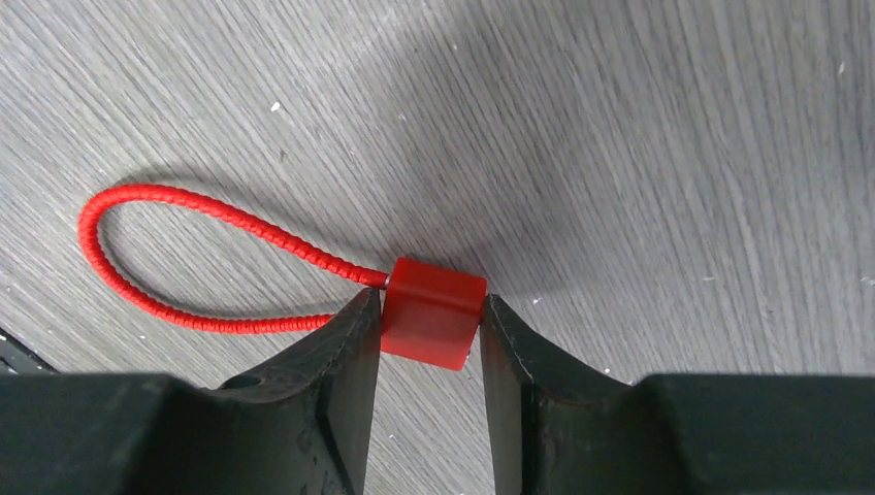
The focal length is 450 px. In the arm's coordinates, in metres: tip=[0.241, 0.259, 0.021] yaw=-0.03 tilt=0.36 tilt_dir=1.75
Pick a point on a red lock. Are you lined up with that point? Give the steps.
Red lock: pixel (435, 296)
Going straight down, the gripper lands at: (430, 299)
Error right in the picture ≈ 0.003 m
Error up in the picture ≈ 0.007 m
Picture right, in the arm's axes = (cos(yaw), sin(yaw)) = (cos(-0.03), sin(-0.03)) = (1.000, -0.030)
Picture up, in the arm's axes = (-sin(yaw), cos(yaw)) = (0.030, 1.000)
Move = error right × picture right + error up × picture up = 0.003 × (1.000, -0.030) + 0.007 × (0.030, 1.000) = (0.003, 0.007) m
New position = tip + move = (0.241, 0.259) + (0.003, 0.007) = (0.244, 0.266) m
Distance to move = √(0.003² + 0.007²) = 0.008 m
Lined up (within 0.02 m)? 0.008 < 0.02, so yes
